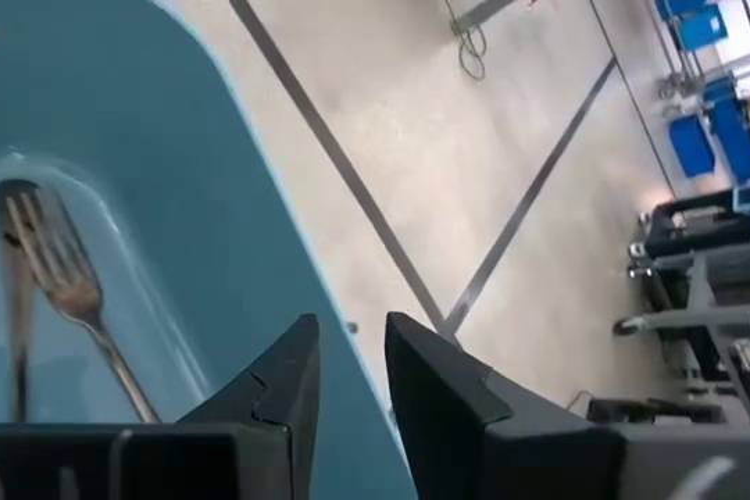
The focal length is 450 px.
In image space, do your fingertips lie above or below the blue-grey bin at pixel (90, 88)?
Below.

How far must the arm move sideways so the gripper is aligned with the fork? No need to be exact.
Left by 140 millimeters.

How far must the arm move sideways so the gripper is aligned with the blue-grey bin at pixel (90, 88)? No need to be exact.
Left by 105 millimeters.

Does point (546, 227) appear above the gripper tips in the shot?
Yes.

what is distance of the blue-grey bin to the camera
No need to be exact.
189 millimeters.

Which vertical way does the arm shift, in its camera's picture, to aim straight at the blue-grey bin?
Up.

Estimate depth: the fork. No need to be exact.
227 millimeters.

